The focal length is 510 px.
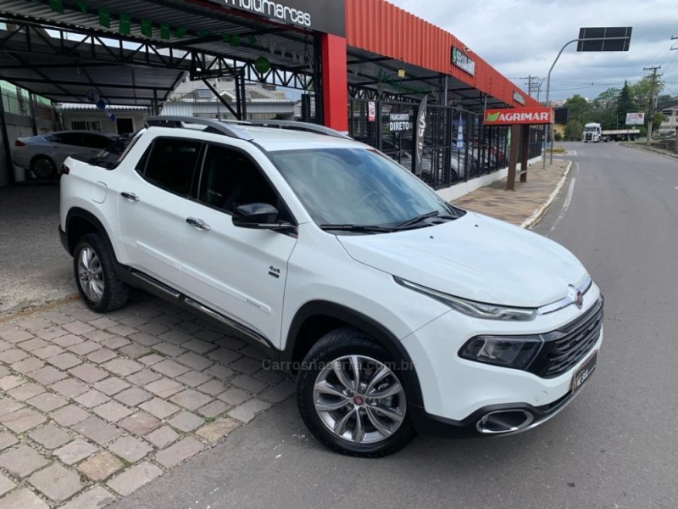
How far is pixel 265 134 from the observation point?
154 inches

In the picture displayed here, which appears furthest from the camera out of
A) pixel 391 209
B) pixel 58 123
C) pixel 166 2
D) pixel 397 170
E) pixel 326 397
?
pixel 58 123

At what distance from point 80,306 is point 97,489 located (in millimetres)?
2952

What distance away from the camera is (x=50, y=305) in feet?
17.0

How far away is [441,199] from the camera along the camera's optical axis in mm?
4316

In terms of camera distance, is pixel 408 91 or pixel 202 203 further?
pixel 408 91

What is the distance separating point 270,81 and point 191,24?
315 inches

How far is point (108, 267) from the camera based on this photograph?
185 inches

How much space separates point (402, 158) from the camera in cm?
1138

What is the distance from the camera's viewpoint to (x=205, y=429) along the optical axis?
328 cm

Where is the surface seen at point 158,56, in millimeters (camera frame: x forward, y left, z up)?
(15477, 5490, 6004)

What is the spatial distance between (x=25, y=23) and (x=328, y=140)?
34.0ft

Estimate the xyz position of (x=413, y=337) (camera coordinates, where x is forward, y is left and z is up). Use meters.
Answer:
(2.57, -0.37, -0.42)

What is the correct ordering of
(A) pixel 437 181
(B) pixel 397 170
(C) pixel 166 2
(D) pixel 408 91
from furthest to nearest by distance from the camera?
(D) pixel 408 91
(A) pixel 437 181
(C) pixel 166 2
(B) pixel 397 170

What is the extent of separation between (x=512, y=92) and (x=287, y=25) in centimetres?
2486

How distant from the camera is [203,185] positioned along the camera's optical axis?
3.84 m

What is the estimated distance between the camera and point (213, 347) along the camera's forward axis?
4.44 metres

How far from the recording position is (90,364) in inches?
159

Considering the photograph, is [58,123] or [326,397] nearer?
[326,397]

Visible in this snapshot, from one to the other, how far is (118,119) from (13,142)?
19.3 meters

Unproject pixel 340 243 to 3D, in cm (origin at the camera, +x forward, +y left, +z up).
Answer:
(296, -1, 7)

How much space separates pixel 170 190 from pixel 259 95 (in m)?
44.5

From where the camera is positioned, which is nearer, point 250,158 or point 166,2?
point 250,158
